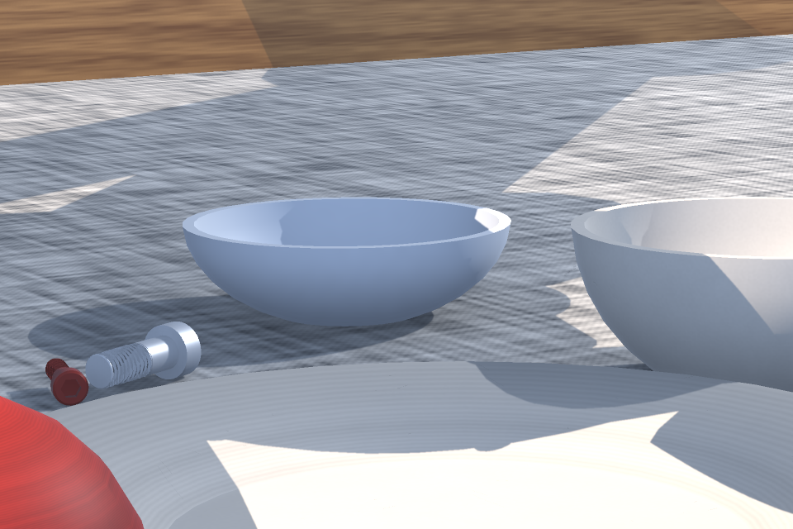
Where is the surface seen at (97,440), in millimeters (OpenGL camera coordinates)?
(-54, -32, -429)

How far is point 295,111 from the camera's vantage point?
3.516ft

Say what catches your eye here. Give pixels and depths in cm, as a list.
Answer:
- bolt (66,382): 50.9 cm

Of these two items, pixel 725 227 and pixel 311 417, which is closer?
pixel 311 417

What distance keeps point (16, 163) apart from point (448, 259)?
0.367 meters

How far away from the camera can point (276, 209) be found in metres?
0.638

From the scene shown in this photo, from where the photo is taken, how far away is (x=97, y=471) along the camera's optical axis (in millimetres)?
277

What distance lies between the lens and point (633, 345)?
509mm

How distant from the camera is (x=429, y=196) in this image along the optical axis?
811mm

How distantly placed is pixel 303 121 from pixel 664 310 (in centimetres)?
55.8

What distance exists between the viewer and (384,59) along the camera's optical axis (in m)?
1.326

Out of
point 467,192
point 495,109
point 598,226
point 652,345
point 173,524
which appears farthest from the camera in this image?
point 495,109

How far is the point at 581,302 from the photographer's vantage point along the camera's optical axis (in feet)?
2.037

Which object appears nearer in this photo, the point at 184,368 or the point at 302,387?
the point at 302,387

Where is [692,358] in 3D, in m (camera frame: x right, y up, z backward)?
(0.062, -0.020, -0.496)

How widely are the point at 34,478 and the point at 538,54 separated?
1112 millimetres

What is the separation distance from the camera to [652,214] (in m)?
0.552

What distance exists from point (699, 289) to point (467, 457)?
6.9 cm
